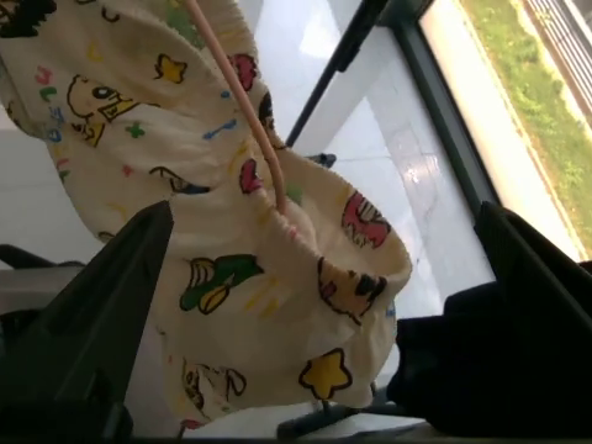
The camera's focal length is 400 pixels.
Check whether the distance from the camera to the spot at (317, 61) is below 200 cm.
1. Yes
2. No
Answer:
1
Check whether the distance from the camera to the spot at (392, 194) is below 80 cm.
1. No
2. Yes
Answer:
1
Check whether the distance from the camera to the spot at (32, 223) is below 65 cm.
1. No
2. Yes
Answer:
1
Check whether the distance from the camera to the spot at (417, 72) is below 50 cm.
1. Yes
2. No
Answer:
2
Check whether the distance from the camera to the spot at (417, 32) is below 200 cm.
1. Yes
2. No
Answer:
1
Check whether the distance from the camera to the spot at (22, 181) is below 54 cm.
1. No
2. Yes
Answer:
1
